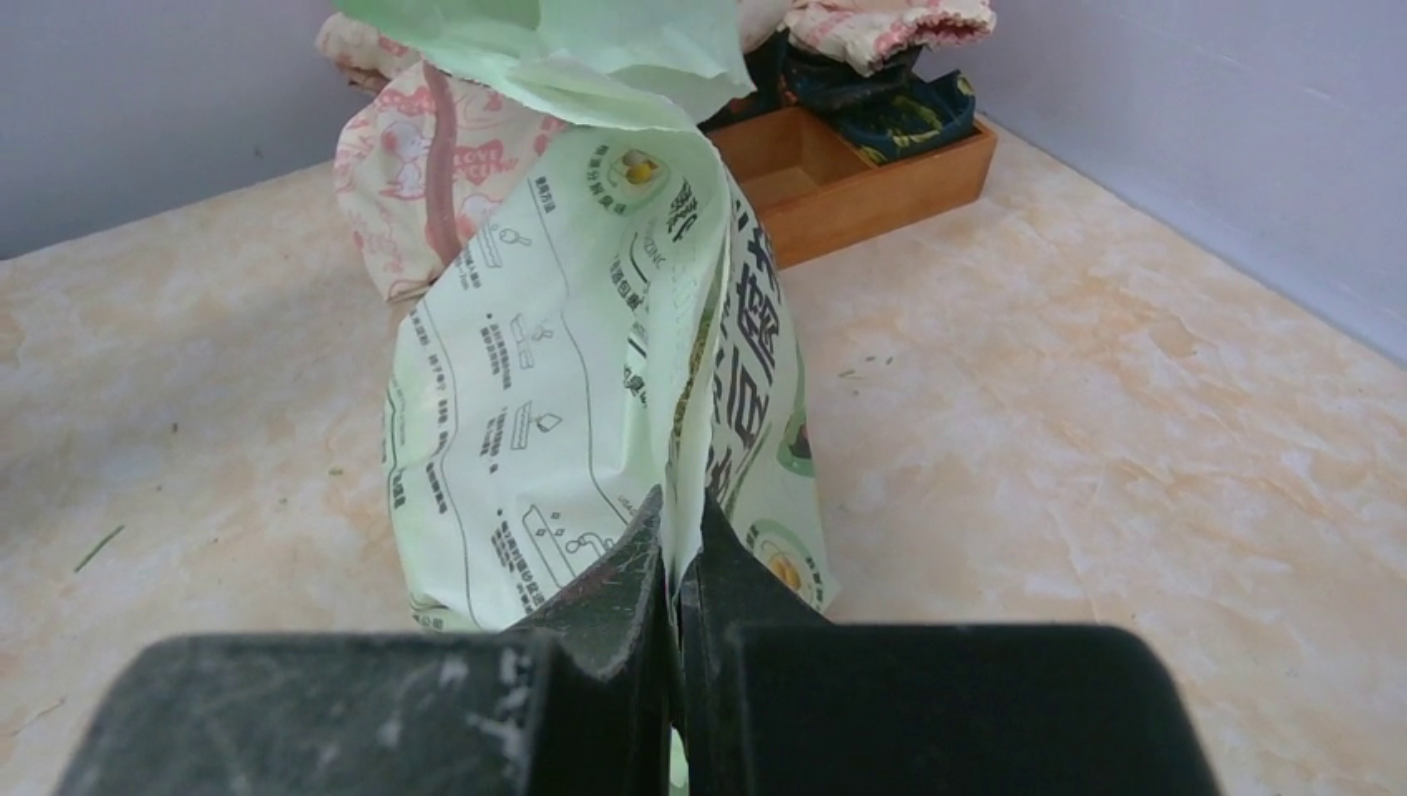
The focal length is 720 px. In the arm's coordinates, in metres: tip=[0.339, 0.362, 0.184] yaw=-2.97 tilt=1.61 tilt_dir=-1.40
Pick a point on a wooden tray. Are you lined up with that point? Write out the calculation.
Wooden tray: pixel (833, 199)
Where the gripper would land if lowered vertically: (684, 501)
Error right in the picture ≈ 0.081 m
Error up in the picture ≈ 0.290 m
Picture right, in the arm's axes = (cos(yaw), sin(yaw)) = (cos(-2.97), sin(-2.97)) = (-0.985, -0.171)
Picture up, in the arm's axes = (-sin(yaw), cos(yaw)) = (0.171, -0.985)
Move = error right × picture right + error up × picture up = 0.081 × (-0.985, -0.171) + 0.290 × (0.171, -0.985) = (-0.030, -0.300) m
Goal = tip + move = (0.339, 0.362) + (-0.030, -0.300) = (0.309, 0.062) m
Distance to move = √((-0.030)² + (-0.300)²) = 0.301 m
Lined up (within 0.02 m)? 0.301 ≥ 0.02, so no
